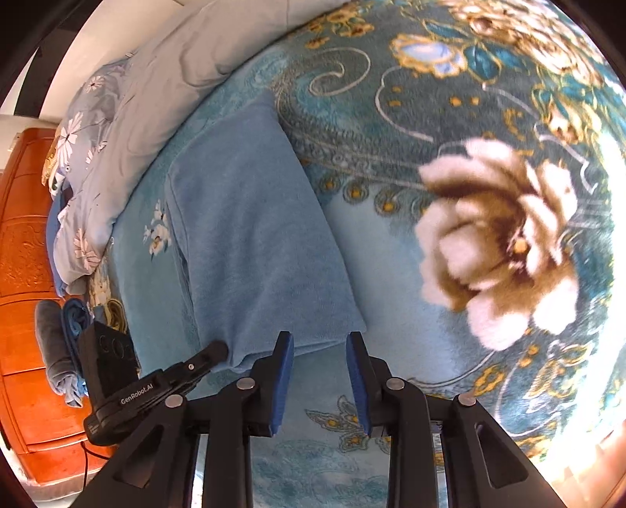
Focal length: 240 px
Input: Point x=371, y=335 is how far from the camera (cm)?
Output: Roughly 17.5 centimetres
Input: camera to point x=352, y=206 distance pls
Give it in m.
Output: Roughly 0.182 metres
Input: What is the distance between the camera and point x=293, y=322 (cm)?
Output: Roughly 17.3 centimetres
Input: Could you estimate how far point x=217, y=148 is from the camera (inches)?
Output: Roughly 7.5 inches
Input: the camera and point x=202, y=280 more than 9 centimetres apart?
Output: Yes
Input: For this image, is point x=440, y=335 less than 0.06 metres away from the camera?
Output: No
